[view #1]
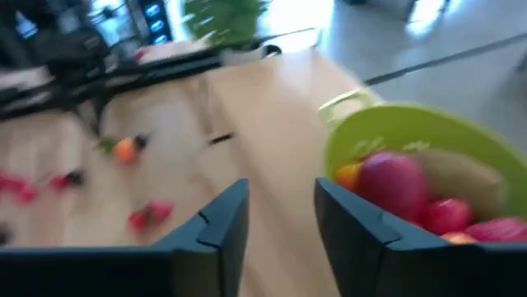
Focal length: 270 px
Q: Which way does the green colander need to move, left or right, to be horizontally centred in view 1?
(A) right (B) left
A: B
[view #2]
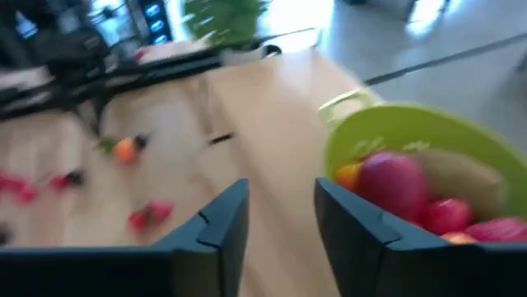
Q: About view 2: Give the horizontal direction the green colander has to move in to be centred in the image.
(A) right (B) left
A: B
